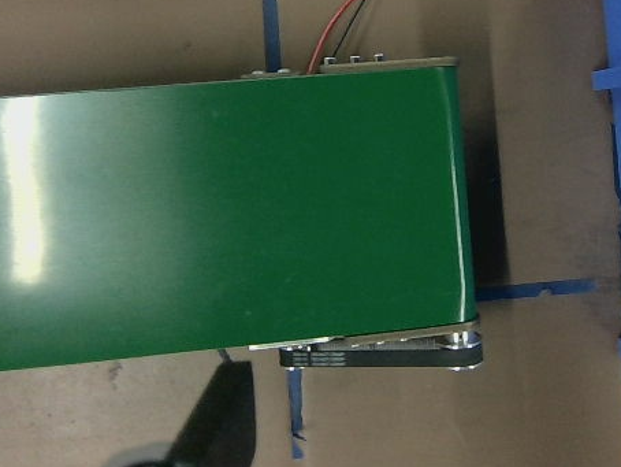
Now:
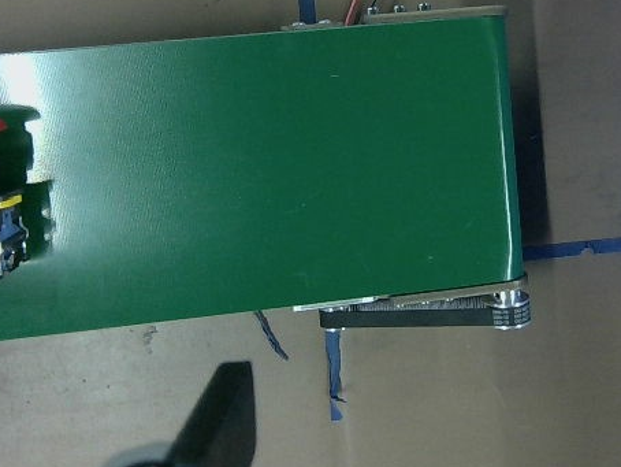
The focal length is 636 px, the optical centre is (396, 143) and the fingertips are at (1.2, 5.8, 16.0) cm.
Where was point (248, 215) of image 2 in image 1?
[212, 255]
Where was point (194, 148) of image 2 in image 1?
[162, 191]
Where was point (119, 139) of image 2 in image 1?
[89, 181]
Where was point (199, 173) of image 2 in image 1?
[166, 216]
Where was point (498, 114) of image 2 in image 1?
[450, 160]
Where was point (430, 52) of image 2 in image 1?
[384, 101]
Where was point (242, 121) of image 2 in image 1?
[207, 165]
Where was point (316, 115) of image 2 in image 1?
[277, 160]
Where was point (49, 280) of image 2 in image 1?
[17, 316]
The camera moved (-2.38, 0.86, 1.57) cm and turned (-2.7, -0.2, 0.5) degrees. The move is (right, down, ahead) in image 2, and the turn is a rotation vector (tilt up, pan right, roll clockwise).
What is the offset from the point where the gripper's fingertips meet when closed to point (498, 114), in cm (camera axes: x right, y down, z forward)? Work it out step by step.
In image 1: (450, 160)
Lens distortion: small
Without the rotation = (450, 160) rotated by (2.7, 0.2, -0.5) degrees = (452, 130)
Parallax in x = 452 - 498 = -46 px
Pixels from centre = 452 - 396 = 56 px
Depth = (focal length × move right - pixels from centre × move ahead) / parallax = (636 × (-2.38) - 56 × 1.57) / (-46) = (-1513.68 - 87.92) / (-46) = -1601.6 / (-46) = 34.8 cm
Right of the camera = (x - centre x) × depth / focal length = (498 - 396) × 34.8 / 636 = 5.6 cm
Down from the camera = (y - centre y) × depth / focal length = (114 - 143) × 34.8 / 636 = -1.6 cm
From the fingertips = (right, down, depth) - fingertips = (5.6, -1.6, 34.8) - (1.2, 5.8, 16.0) = (4.4, -7.4, 18.8) cm
Would closing now pinch that exact spot? no
